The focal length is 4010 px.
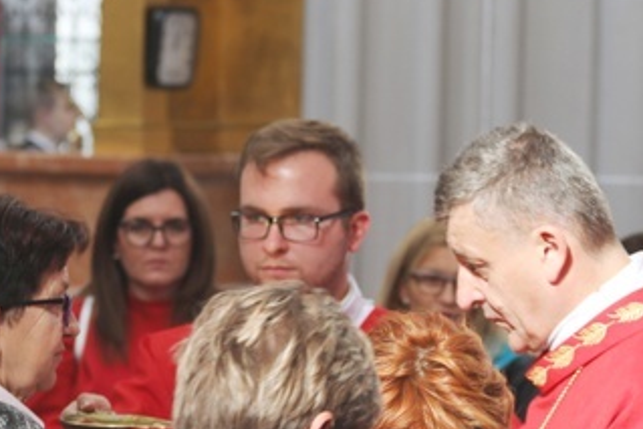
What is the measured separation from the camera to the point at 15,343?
629cm

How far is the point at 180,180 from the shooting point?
947 centimetres

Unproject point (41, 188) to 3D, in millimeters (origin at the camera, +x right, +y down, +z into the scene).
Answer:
(-1163, -109, 16641)

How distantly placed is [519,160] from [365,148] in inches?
222

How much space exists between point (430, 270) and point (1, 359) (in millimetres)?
3543

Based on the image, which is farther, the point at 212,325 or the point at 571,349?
the point at 571,349

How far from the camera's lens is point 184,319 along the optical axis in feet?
30.7

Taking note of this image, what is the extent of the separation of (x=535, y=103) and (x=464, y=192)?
5799 mm

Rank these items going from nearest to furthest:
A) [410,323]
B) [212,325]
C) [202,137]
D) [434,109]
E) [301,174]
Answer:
[212,325], [410,323], [301,174], [434,109], [202,137]

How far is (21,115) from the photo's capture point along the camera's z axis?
24.6 m

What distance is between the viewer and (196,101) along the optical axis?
56.7 ft

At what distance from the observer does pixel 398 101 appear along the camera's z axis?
458 inches

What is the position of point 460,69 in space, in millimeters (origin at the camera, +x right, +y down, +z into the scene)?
(405, -423, 11718)

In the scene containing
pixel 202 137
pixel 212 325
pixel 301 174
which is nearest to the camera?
pixel 212 325

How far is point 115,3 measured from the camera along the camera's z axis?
17175 mm

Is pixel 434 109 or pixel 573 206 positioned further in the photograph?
pixel 434 109

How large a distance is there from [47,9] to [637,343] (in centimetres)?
1883

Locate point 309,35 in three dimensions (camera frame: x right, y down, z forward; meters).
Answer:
(-0.04, -0.53, 11.85)

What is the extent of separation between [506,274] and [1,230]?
871mm

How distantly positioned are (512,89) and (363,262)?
67 cm

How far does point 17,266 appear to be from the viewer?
632 cm

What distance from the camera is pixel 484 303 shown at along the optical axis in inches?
241
